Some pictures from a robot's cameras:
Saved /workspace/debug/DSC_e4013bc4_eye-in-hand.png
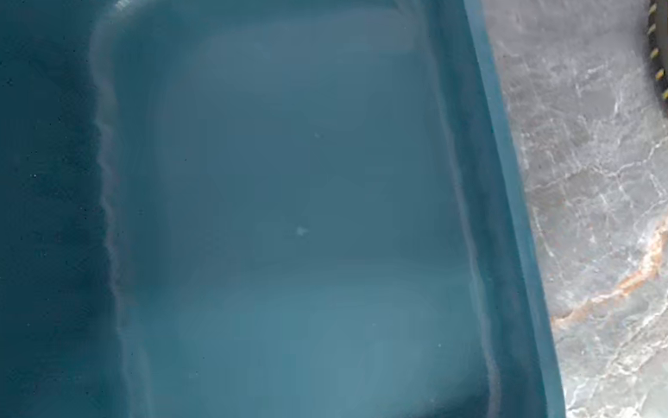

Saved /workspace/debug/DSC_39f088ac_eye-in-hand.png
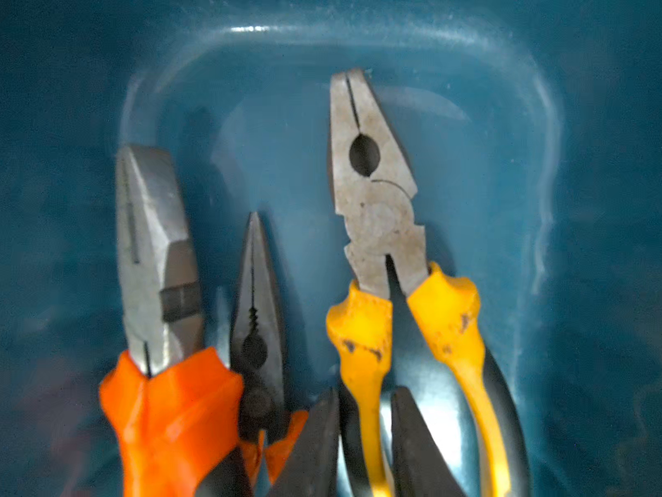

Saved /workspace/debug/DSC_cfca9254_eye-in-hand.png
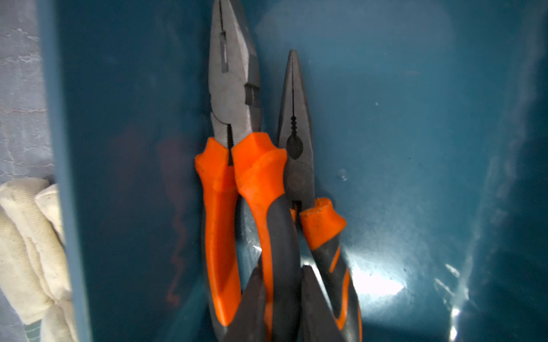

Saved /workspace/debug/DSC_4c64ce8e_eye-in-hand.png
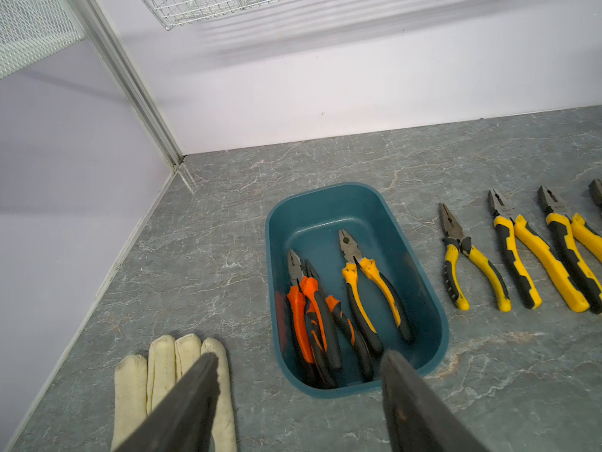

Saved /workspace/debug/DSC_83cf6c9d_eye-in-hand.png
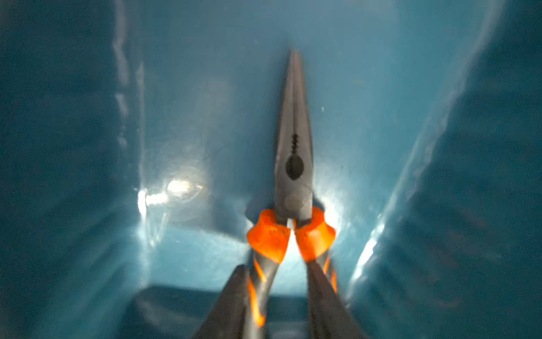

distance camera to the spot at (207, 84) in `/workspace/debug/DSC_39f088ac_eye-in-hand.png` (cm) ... 9.5
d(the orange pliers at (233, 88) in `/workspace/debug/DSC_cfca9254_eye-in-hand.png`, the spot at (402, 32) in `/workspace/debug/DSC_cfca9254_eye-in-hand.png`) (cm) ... 7.8
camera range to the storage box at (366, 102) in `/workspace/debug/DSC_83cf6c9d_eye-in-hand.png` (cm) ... 8.5
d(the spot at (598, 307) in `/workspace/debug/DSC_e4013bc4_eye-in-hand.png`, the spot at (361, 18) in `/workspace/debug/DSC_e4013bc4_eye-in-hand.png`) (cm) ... 15.7
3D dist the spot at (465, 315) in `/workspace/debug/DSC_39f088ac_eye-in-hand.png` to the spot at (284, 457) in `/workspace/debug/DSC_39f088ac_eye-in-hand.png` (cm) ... 5.7
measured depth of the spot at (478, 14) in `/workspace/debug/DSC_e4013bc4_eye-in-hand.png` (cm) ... 18.9
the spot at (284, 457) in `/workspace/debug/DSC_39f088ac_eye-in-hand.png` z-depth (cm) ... 6.9
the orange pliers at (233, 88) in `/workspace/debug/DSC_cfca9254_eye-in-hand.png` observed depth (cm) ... 8.1
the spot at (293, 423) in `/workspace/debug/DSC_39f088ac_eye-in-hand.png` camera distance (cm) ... 10.0
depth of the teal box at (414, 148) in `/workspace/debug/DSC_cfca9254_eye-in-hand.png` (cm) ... 9.3
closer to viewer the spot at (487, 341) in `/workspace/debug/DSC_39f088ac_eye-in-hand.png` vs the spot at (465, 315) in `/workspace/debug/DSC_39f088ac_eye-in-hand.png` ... spot at (465, 315) in `/workspace/debug/DSC_39f088ac_eye-in-hand.png`
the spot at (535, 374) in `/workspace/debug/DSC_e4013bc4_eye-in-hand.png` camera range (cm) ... 18.1
